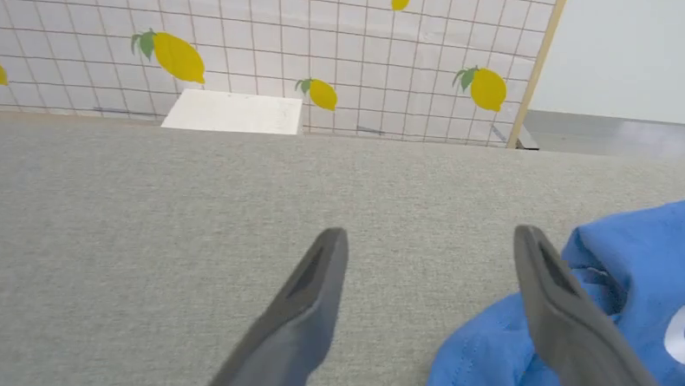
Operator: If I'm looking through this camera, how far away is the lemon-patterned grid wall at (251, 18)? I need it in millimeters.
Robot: 769 millimeters
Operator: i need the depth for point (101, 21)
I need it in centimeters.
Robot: 78.1 centimeters
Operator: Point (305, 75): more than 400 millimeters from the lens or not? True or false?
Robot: true
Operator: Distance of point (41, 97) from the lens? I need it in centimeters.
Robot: 87.3 centimeters
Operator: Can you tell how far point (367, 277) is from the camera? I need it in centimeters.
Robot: 23.8 centimeters
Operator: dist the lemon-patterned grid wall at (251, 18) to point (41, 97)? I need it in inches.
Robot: 17.0 inches
